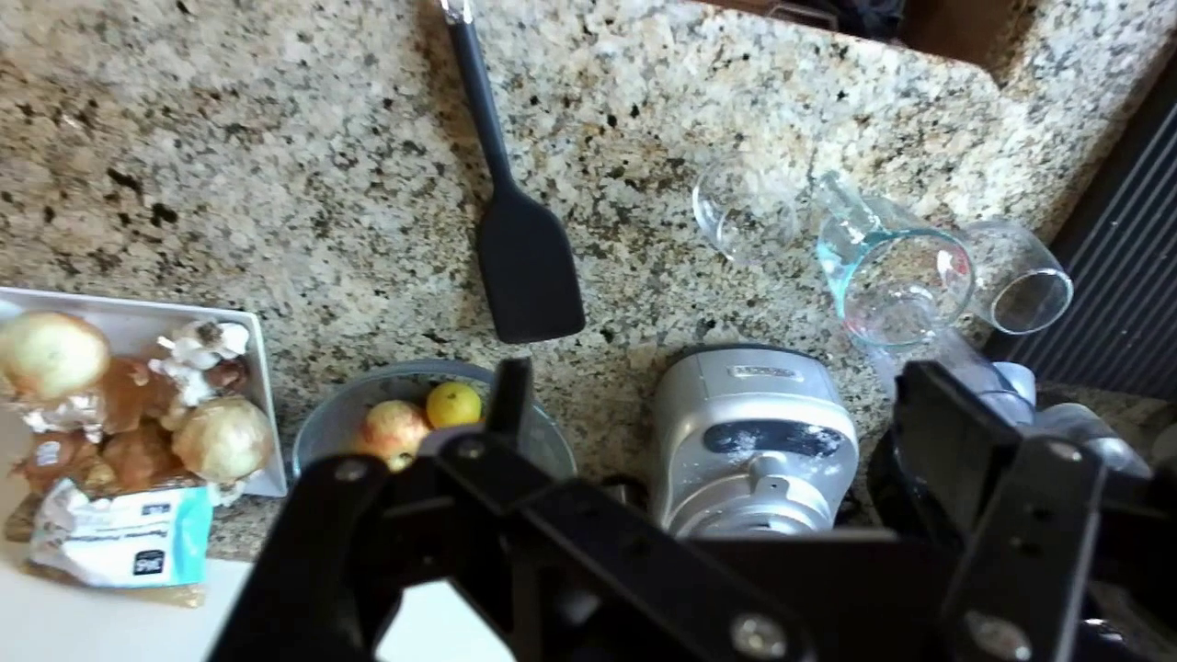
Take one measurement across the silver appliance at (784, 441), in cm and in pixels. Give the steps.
Actual span ~ 19.8 cm
Endpoints: (656, 439), (857, 443)
Span in the image = sqrt((857 - 656)**2 + (443 - 439)**2) = 201 px
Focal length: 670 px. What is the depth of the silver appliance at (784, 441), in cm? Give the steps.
Distance = focal length * actual span / span in the image = 670 * 19.8 / 201 = 66.0 cm
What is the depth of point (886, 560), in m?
0.092
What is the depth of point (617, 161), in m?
0.628
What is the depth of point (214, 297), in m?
0.702
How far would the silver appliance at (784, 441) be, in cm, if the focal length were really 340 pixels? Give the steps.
Distance = focal length * actual span / span in the image = 340 * 19.8 / 201 = 33.5 cm
